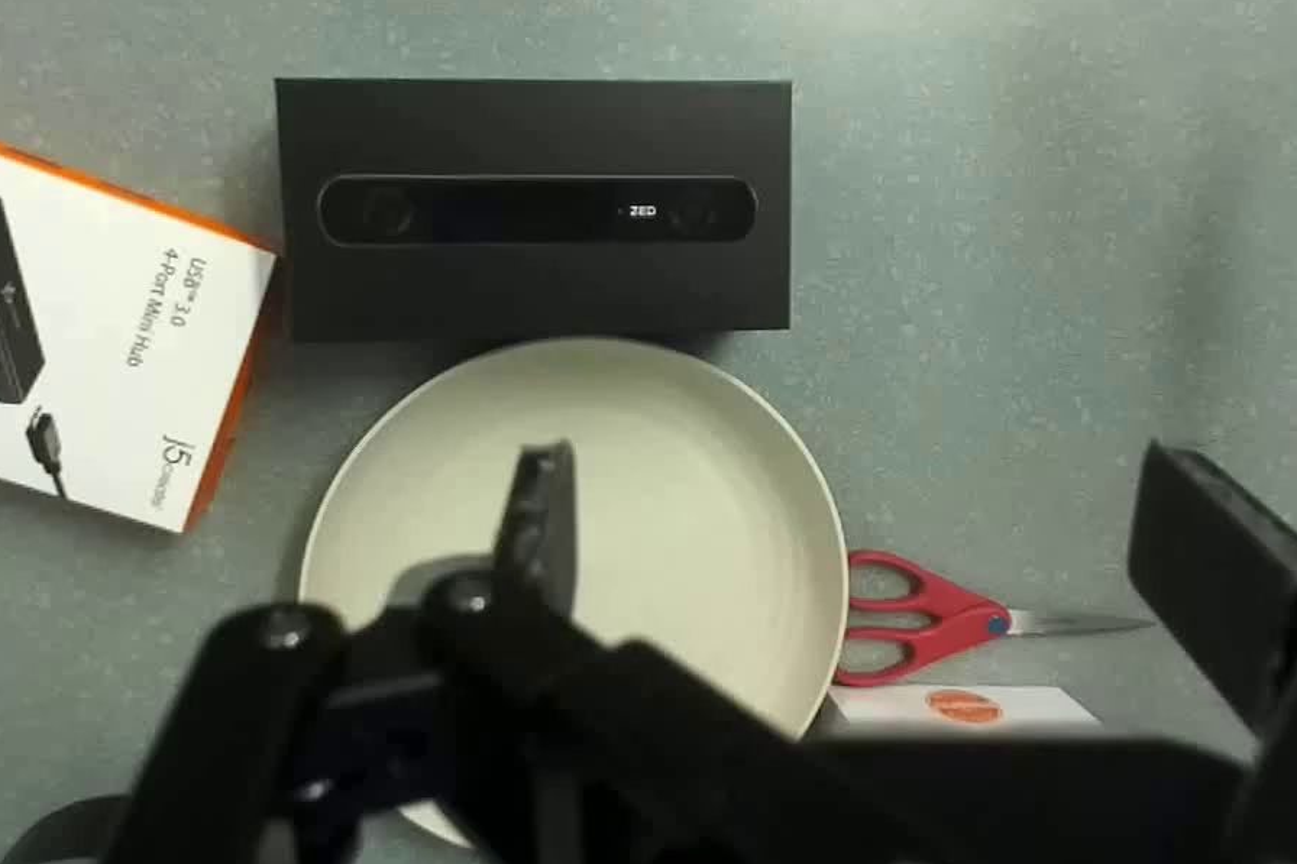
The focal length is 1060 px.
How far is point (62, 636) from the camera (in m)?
0.486
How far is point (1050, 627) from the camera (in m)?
0.556
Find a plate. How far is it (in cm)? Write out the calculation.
Position in the image: (708, 521)
Edge pixels: (354, 450), (846, 571)
Size in pixels = √((846 - 354)² + (571 - 450)²) = 507 px
Physical size ≈ 23.6 cm
Depth = focal length × physical size / size in pixels = 1060 × 23.6 / 507 = 49.3 cm
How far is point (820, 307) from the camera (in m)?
0.516
